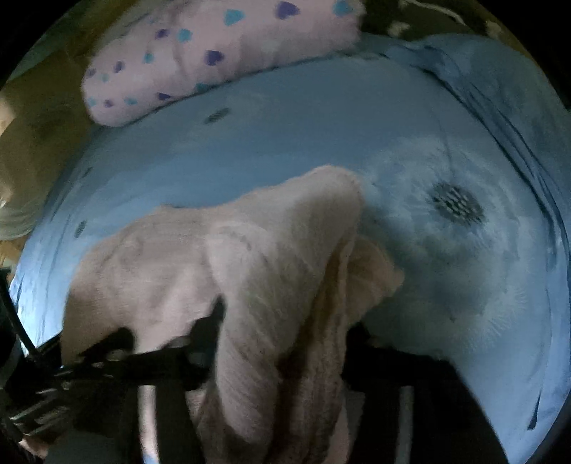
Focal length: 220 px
Is distance camera to point [173, 202] smaller than 530 millimetres? True or false?
True
Of point [197, 365] and point [405, 99], which has the smaller depth?
Point [197, 365]
I'd like the distance from the camera to point [291, 316].
87 millimetres
How far away from the viewer does point [385, 321] sit?
116 millimetres
Distance of point [197, 365] relative to point [328, 152]?
203 millimetres
For this image, determine the depth of point [328, 152].
198 millimetres
What depth would a depth sensor at the camera report for point [234, 393]?
67 millimetres
